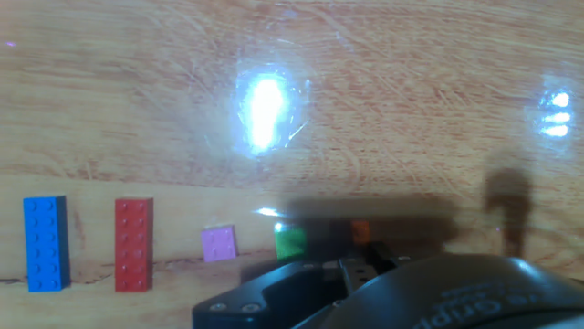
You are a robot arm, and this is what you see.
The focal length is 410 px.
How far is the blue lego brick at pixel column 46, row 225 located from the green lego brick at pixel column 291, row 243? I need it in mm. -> 124 mm
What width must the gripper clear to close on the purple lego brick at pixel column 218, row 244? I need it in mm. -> 16 mm
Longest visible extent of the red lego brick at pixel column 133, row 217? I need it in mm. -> 47 mm
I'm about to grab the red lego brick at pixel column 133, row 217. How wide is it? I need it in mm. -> 18 mm
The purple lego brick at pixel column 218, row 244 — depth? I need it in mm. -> 214 mm
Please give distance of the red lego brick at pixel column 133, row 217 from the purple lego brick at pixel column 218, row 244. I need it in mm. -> 45 mm
